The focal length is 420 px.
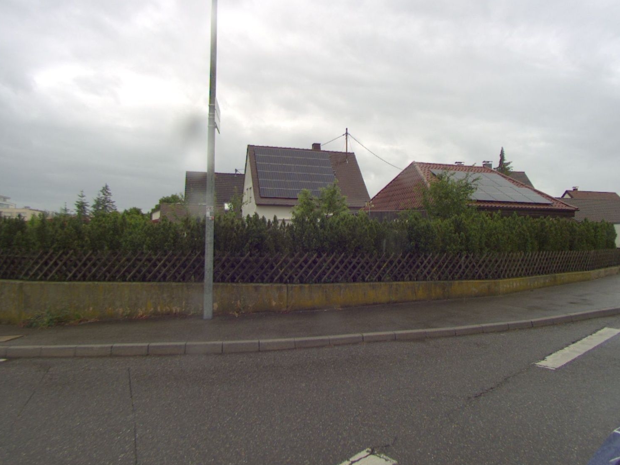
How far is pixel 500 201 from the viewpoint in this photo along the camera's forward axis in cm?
1907

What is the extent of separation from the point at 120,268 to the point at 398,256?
18.2ft

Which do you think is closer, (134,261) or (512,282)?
(134,261)

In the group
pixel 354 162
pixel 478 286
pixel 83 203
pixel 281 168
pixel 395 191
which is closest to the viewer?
pixel 478 286

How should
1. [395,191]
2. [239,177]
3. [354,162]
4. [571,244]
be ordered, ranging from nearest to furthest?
1. [571,244]
2. [395,191]
3. [354,162]
4. [239,177]

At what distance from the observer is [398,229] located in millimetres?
8932

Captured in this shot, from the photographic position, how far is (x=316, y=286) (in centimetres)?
794

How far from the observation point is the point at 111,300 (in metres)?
7.64

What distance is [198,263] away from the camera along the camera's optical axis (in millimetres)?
7771

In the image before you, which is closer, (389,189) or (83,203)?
(389,189)

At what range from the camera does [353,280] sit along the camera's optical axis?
836 centimetres

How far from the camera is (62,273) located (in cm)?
785

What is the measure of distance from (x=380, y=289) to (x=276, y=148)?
26731 millimetres

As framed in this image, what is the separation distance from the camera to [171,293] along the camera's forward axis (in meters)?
7.66

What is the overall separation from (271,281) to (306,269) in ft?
2.33

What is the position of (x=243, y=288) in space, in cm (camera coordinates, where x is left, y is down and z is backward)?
(125, 100, -772)

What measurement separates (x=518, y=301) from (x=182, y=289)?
6.64 meters

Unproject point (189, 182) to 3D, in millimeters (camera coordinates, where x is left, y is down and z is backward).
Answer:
(15048, -6036, -51187)

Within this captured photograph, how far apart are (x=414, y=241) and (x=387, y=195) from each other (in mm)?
14966

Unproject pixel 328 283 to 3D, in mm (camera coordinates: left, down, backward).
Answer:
(-340, 943, -8064)

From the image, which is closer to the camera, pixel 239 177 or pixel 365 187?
pixel 365 187

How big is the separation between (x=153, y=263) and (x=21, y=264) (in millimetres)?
2606

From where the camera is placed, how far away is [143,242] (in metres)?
7.98
